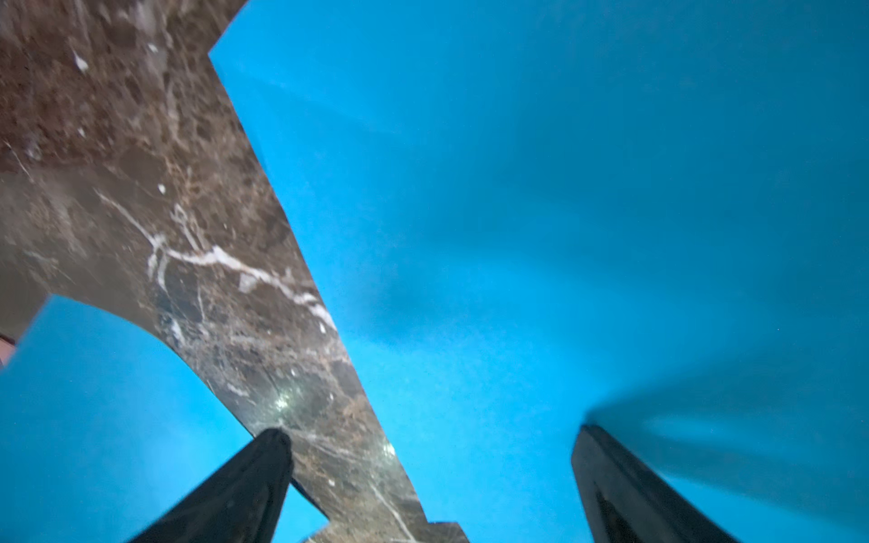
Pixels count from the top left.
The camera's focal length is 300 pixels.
| up/down move to align with the blue sheet at pixel (571, 187) (tool frame) (centimeters; use signs: + is up) | +7.2 |
| the blue sheet at pixel (571, 187) side relative to gripper (left/right) | right |
| TCP to the blue sheet at pixel (571, 187) along tool axis (centimeters) | 1.1 |
